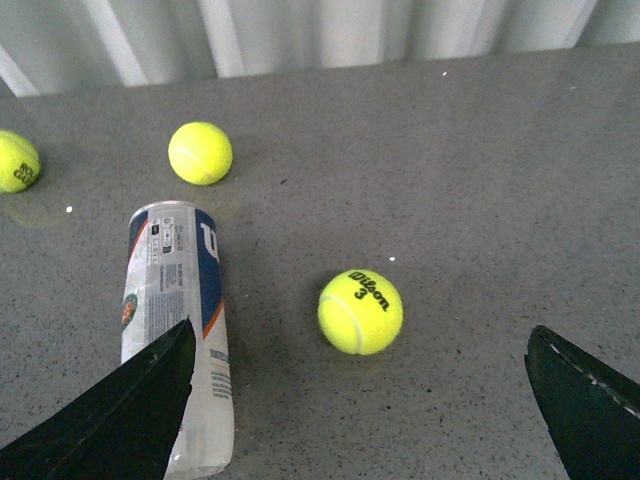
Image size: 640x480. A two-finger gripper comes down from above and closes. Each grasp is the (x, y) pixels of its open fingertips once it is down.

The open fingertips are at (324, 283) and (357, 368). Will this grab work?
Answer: Yes

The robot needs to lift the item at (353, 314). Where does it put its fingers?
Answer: [[305, 310], [414, 322]]

